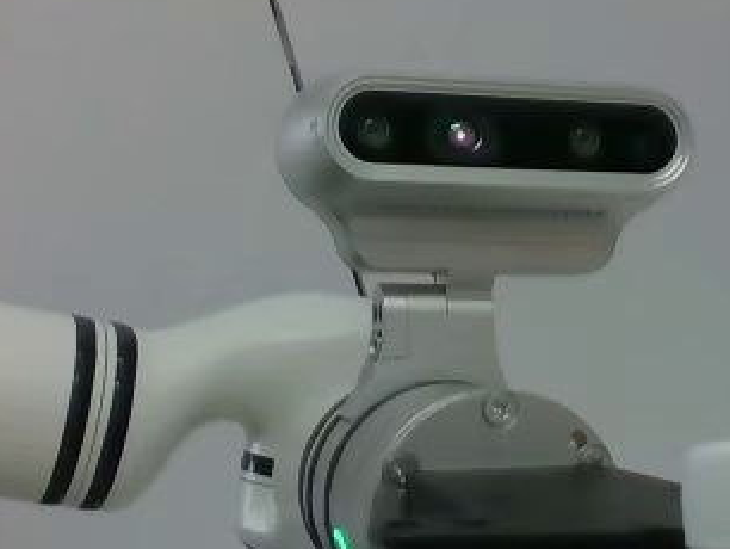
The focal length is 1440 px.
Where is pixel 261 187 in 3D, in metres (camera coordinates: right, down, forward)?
(-0.054, -0.045, 0.765)

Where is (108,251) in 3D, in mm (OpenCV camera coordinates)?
(-131, -11, 759)

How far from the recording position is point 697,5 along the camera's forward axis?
77.7cm

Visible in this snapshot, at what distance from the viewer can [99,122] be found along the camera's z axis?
75.4 cm

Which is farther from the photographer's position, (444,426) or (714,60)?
(714,60)

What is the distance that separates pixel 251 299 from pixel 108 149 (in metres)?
0.104

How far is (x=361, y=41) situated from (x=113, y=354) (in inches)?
14.62

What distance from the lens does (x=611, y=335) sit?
78.6 cm

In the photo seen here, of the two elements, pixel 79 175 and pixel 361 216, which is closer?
pixel 361 216

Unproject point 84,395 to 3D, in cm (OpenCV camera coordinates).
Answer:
(-8.0, 3.5, 42.2)

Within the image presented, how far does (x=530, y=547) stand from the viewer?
22.8 centimetres

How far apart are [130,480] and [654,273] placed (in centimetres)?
42.5

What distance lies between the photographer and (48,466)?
42.1cm

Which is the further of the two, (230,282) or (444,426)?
(230,282)

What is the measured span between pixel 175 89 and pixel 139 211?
65mm

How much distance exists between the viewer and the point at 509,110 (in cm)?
30.5

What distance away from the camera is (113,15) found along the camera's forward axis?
2.466 ft

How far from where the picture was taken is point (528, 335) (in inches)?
30.81

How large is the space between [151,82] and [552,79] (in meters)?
0.208

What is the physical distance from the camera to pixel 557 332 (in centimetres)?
78.4

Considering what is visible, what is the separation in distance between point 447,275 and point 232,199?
0.433 meters
